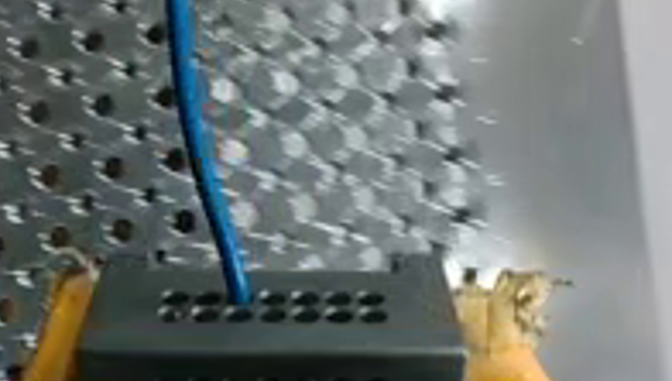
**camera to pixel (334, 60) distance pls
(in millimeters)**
About 336 millimeters

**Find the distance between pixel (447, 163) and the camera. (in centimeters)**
About 34.2 centimeters

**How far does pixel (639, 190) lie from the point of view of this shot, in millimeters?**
About 353 millimeters

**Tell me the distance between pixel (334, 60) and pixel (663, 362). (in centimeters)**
About 15.0 centimeters

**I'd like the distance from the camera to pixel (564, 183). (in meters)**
About 0.348 meters

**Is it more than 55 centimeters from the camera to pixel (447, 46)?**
No

